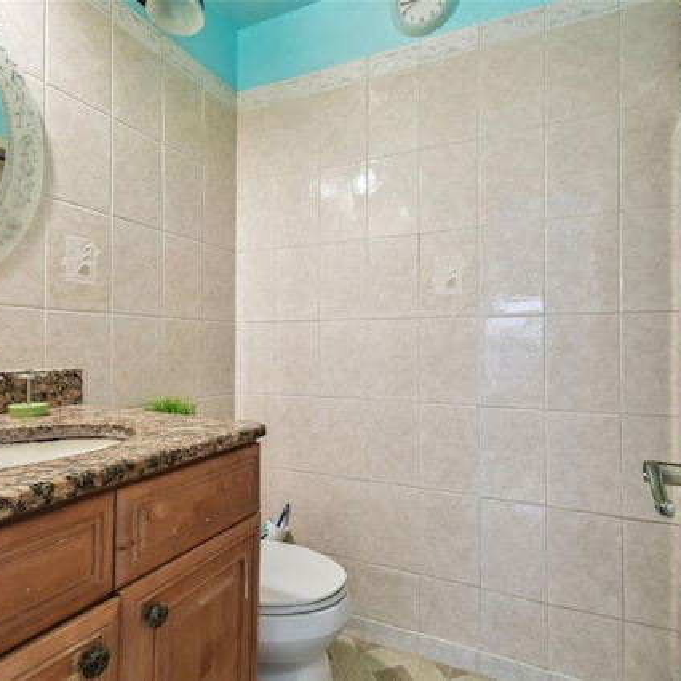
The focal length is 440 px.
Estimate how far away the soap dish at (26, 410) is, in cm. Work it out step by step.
Edges: (7, 411), (49, 408)
True size ≈ 9.6 cm
Size in the image = √((49 − 7)² + (411 − 408)²) = 42 px
Distance from the camera = focal length × true size / size in the image = 440 × 9.6 / 42 = 100.6 cm
